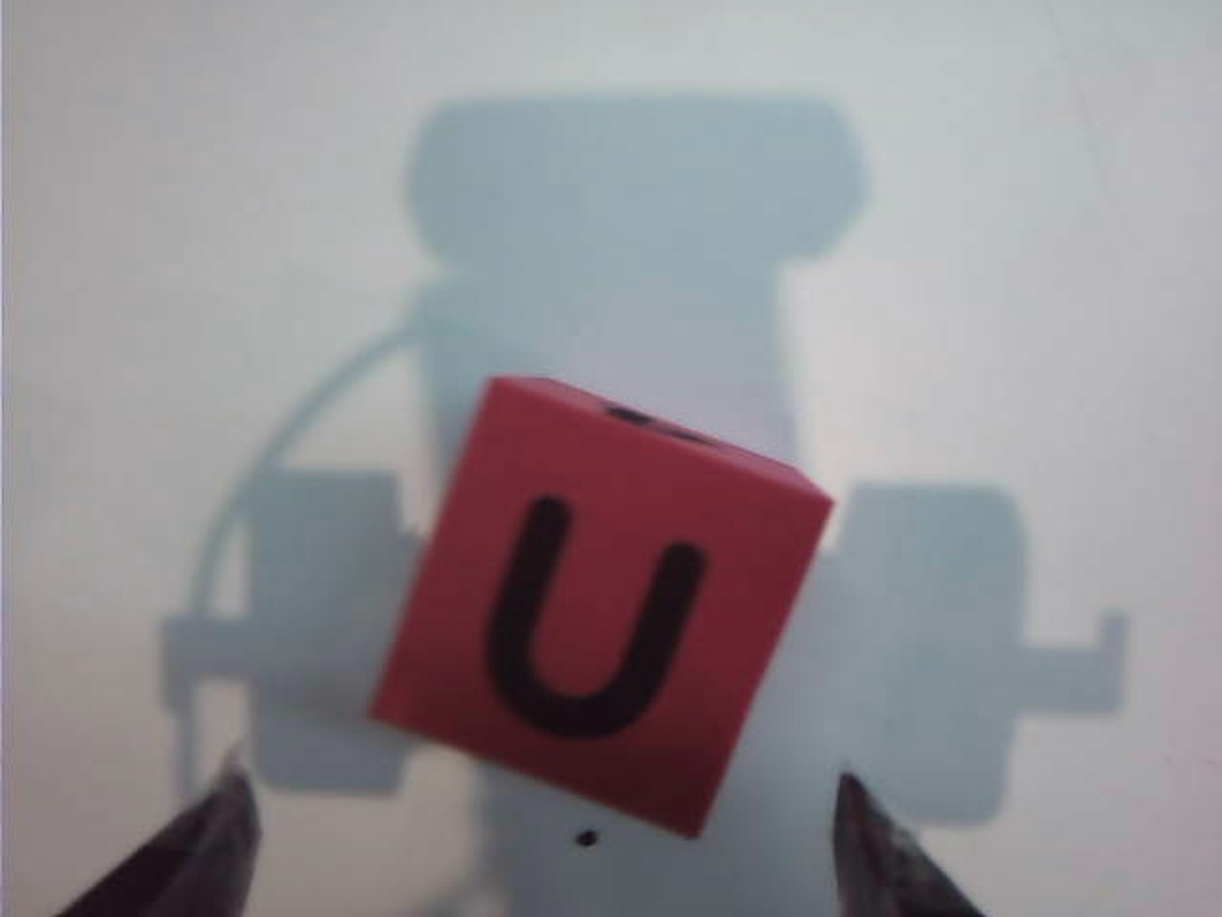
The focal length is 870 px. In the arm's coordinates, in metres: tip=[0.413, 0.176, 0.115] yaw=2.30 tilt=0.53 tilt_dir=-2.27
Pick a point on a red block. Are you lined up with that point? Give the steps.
Red block: pixel (617, 558)
Where the gripper would land: (574, 721)
Gap right in the picture ≈ 0.005 m
Gap up in the picture ≈ 0.024 m
Picture right, in the arm's axes = (cos(yaw), sin(yaw)) = (cos(2.30), sin(2.30)) = (-0.666, 0.746)
Picture up, in the arm's axes = (-sin(yaw), cos(yaw)) = (-0.746, -0.666)
Move = gap right × picture right + gap up × picture up = 0.005 × (-0.666, 0.746) + 0.024 × (-0.746, -0.666) = (-0.021, -0.012) m
Target = tip + move = (0.413, 0.176) + (-0.021, -0.012) = (0.392, 0.164) m
Length of the move = √((-0.021)² + (-0.012)²) = 0.024 m
Lined up (within 0.02 m)? 0.024 ≥ 0.02, so no
